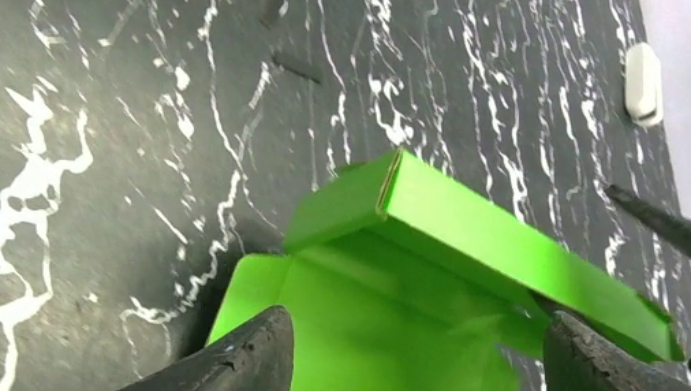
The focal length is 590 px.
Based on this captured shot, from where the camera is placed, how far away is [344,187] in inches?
8.47

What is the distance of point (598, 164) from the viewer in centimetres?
55.6

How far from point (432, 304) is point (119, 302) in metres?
0.126

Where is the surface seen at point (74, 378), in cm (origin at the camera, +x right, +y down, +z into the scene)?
(-9.0, 6.1, 20.6)

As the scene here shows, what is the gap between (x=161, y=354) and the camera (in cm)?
22.7

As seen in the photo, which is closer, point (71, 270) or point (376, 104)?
point (71, 270)

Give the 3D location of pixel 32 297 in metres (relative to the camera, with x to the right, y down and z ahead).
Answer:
(-0.101, 0.034, 0.205)

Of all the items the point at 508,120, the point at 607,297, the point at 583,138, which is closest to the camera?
the point at 607,297

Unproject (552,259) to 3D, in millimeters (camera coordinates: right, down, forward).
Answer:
(78, 24, 215)

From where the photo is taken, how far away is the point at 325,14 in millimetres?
344

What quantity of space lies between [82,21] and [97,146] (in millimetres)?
50

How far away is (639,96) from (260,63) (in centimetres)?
50.6

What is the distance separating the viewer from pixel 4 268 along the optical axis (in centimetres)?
20.3

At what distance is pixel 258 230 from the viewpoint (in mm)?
272

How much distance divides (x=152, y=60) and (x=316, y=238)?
0.107 metres

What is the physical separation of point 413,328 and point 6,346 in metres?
0.152

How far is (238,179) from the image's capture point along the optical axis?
0.894 feet

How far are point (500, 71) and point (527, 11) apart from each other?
0.338ft

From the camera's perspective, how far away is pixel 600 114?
0.592 m

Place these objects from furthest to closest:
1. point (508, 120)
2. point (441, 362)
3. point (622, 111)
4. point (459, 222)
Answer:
point (622, 111)
point (508, 120)
point (441, 362)
point (459, 222)

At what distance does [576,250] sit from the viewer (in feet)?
1.570

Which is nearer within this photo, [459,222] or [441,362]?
[459,222]

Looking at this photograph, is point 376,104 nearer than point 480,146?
Yes
